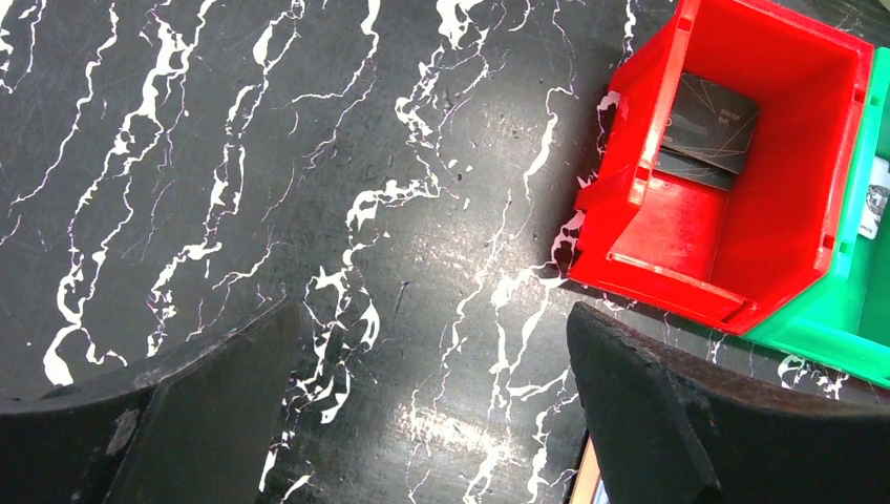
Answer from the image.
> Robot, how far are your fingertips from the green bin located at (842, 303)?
34.6 cm
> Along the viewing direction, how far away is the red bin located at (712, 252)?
31.8 cm
